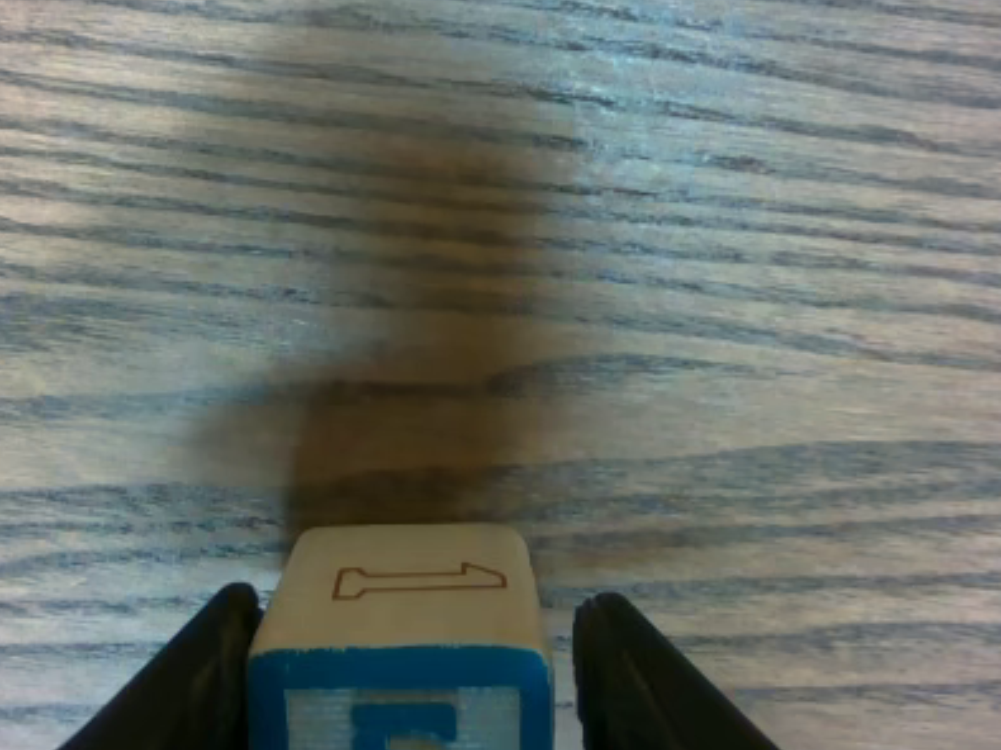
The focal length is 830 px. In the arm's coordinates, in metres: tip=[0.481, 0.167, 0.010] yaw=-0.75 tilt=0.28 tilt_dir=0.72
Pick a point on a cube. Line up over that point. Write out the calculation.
Cube: pixel (404, 652)
Spot straight below the gripper: (442, 632)
Error right in the picture ≈ -0.004 m
Error up in the picture ≈ 0.009 m (measured parallel to the ground, though from here the point appears below the landing spot)
Picture right, in the arm's axes = (cos(yaw), sin(yaw)) = (cos(-0.75), sin(-0.75)) = (0.732, -0.682)
Picture up, in the arm's axes = (-sin(yaw), cos(yaw)) = (0.682, 0.732)
Move = error right · picture right + error up · picture up = -0.004 · (0.732, -0.682) + 0.009 · (0.682, 0.732) = (0.003, 0.009) m
New position = tip + move = (0.481, 0.167) + (0.003, 0.009) = (0.484, 0.176) m
Length of the move = √(0.003² + 0.009²) = 0.009 m
Lined up before moving (within 0.02 m)? 0.009 < 0.02, so yes
